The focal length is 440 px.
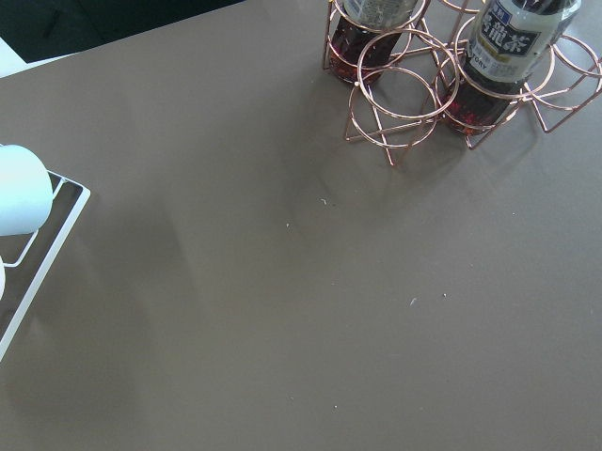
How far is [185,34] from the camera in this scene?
50.3 cm

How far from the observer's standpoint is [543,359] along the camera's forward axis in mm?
429

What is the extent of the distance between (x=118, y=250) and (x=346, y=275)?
23.2cm

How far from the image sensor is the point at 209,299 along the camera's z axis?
435 mm

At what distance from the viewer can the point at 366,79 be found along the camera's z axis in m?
0.48

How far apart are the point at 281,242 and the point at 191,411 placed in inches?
7.16

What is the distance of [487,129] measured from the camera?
0.45m

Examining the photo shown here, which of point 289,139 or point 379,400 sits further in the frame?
point 289,139

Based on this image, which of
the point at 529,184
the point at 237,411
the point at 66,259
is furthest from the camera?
the point at 529,184

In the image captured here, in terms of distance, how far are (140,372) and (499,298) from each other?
36.0 centimetres

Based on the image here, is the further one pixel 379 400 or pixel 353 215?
pixel 353 215

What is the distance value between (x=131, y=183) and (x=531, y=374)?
1.467 ft

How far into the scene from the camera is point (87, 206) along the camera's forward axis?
454mm

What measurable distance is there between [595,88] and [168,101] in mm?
484

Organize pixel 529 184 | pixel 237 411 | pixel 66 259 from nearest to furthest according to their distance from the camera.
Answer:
1. pixel 237 411
2. pixel 66 259
3. pixel 529 184

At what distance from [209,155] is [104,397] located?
26.0 cm

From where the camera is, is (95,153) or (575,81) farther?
(575,81)

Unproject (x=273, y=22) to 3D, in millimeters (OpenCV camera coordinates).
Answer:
(-33, -240, 509)

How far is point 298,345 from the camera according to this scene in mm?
427

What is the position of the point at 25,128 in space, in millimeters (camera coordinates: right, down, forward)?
(-299, -108, 473)

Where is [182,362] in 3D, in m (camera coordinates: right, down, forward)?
(-0.114, 0.129, 0.421)

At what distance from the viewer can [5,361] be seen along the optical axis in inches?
16.45

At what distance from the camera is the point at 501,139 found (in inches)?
18.96
